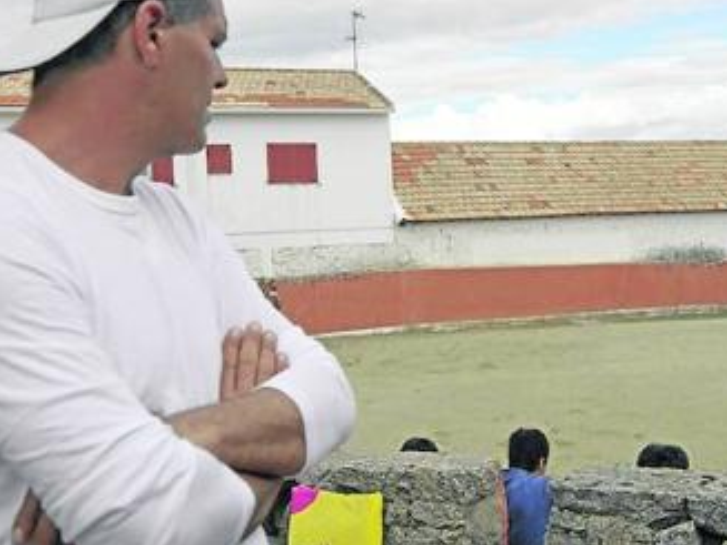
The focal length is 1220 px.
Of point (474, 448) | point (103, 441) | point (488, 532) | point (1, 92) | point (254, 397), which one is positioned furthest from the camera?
point (1, 92)

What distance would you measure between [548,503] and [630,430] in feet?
24.9

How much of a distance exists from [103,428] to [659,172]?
31.8 metres

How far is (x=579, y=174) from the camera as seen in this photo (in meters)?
31.3

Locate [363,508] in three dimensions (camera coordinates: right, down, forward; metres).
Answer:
(0.00, 0.84, 4.39)

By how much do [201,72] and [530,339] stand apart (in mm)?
19755

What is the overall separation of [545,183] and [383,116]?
176 inches

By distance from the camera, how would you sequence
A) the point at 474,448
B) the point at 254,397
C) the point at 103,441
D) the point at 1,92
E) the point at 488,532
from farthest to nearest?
the point at 1,92 > the point at 474,448 > the point at 488,532 > the point at 254,397 > the point at 103,441

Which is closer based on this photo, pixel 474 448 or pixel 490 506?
pixel 490 506

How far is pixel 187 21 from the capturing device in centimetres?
158

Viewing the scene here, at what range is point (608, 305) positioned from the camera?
2459 centimetres

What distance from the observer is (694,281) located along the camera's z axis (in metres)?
24.7

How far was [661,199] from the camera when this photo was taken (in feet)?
101

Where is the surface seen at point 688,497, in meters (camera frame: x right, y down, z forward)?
(0.99, 0.69, 3.67)

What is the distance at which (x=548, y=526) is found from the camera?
4.05m

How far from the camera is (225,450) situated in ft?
4.97

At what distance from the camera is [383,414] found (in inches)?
533

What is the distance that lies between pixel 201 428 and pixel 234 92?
93.3 ft

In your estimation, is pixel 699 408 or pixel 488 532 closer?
pixel 488 532

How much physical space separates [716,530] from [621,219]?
2709cm

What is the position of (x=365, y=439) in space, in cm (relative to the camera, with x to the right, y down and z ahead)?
(3, 162, 1195)

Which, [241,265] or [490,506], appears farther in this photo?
[490,506]

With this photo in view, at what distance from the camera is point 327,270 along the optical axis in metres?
29.3
